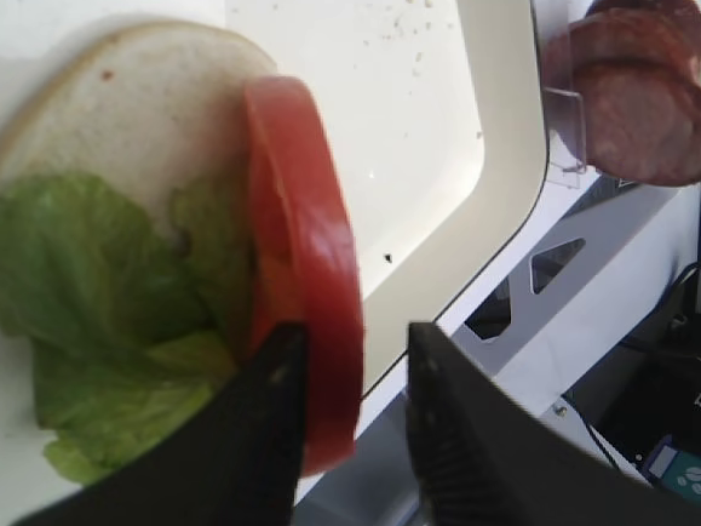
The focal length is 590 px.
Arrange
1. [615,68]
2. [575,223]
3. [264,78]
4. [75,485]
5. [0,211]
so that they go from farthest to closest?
[575,223] → [615,68] → [75,485] → [264,78] → [0,211]

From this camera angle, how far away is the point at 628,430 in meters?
3.13

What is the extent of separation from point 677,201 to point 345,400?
332 mm

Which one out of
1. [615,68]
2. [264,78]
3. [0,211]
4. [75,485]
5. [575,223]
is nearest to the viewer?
[0,211]

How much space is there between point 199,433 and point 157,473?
0.40 inches

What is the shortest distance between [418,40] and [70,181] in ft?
0.41

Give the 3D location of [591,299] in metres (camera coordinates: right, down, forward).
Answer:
(0.178, 0.027, 0.441)

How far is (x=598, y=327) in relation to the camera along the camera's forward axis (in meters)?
0.47

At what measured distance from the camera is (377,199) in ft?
0.70

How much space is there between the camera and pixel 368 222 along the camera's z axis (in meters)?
0.22

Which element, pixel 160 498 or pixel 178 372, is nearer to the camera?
pixel 160 498

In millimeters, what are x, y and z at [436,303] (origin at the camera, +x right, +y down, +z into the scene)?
(33, 16, 231)

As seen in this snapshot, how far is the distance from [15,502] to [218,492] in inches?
5.27

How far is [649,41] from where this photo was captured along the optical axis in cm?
20.2

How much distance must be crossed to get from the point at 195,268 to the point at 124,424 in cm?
3.8

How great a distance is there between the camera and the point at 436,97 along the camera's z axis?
0.21m

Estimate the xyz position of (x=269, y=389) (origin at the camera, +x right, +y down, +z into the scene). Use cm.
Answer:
(-1.2, 1.9, 9.0)

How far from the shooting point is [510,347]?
49.1 cm

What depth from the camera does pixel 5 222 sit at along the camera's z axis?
113mm

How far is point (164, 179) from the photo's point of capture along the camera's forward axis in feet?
0.46

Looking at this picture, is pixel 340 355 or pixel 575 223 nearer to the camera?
pixel 340 355

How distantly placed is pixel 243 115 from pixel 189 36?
0.02 m

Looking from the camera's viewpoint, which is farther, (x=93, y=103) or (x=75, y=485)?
(x=75, y=485)
